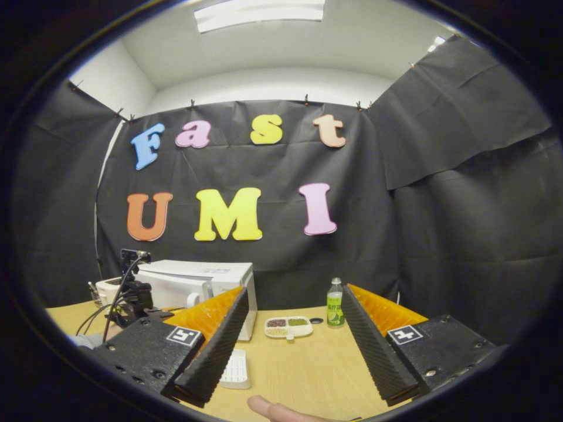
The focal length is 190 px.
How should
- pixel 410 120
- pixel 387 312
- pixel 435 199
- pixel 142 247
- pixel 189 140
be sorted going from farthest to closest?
1. pixel 189 140
2. pixel 142 247
3. pixel 410 120
4. pixel 435 199
5. pixel 387 312

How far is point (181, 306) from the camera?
1.397 feet

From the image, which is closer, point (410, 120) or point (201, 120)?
point (410, 120)

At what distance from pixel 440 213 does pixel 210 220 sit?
1.08 metres

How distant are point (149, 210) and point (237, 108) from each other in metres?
0.90

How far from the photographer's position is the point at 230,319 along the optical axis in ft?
0.32

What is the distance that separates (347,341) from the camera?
399 millimetres

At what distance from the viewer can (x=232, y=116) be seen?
3.373 ft

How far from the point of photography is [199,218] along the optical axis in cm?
92.0

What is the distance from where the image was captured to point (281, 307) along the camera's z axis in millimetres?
825

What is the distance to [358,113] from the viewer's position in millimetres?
1062

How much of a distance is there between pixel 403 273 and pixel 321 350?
0.65 metres

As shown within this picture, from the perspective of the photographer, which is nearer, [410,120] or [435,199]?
[435,199]

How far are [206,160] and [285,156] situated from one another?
1.495 feet

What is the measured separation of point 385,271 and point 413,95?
109.5 cm

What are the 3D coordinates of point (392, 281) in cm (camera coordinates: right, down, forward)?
(59.8, 43.5, 81.8)

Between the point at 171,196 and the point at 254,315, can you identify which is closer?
the point at 254,315

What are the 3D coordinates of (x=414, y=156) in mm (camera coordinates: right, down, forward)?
(630, -299, 686)

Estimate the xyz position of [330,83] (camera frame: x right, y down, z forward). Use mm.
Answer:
(507, -1568, 1512)

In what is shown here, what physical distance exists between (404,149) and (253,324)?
1111 mm

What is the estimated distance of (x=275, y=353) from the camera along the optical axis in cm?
37.3

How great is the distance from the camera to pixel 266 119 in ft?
3.38

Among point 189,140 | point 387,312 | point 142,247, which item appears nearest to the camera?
point 387,312
